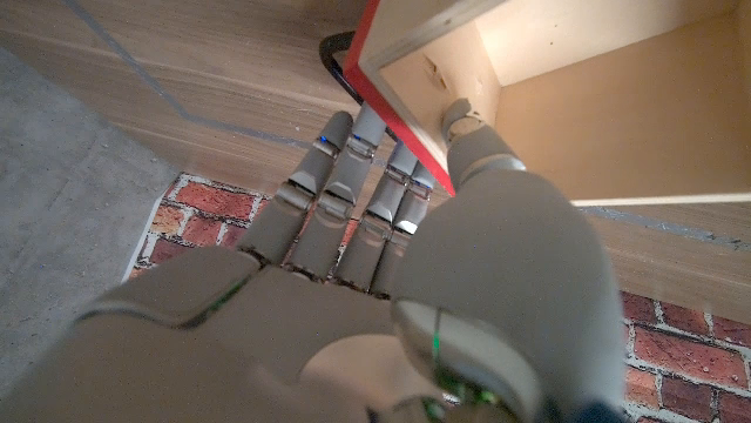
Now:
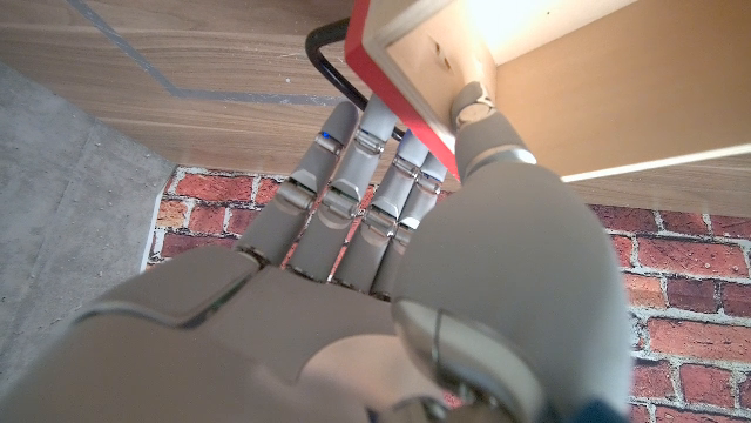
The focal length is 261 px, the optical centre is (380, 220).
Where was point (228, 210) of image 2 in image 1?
[224, 226]
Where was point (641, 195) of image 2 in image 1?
[642, 281]
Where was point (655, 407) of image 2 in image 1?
out of view
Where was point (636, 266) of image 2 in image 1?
[631, 357]
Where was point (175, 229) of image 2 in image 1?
[168, 236]
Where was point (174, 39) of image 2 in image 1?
[190, 76]
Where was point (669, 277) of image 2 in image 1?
[665, 375]
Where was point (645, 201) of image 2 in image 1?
[646, 289]
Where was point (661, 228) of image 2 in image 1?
[660, 321]
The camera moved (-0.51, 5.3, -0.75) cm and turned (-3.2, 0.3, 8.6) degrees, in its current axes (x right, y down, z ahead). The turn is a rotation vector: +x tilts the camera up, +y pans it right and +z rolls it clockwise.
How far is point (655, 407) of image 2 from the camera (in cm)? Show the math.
Same point in image 1: out of view, so can't triangulate
Depth by eye ≈ 44.8 cm
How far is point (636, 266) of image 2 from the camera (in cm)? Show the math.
Same point in image 1: (631, 357)
Lens distortion: small, but non-square pixels can throw off triangulation
Depth by eye ≈ 50.1 cm
